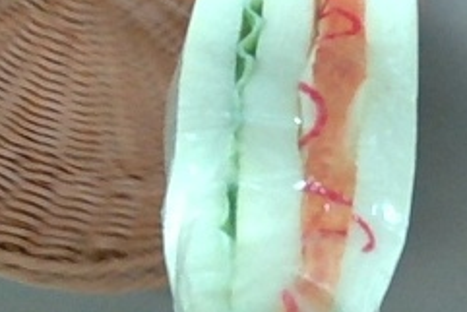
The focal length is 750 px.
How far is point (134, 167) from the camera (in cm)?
35.6
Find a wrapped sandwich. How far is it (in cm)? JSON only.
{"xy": [291, 192], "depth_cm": 14.1}
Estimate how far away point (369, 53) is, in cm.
15.7
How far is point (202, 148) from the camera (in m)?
0.149
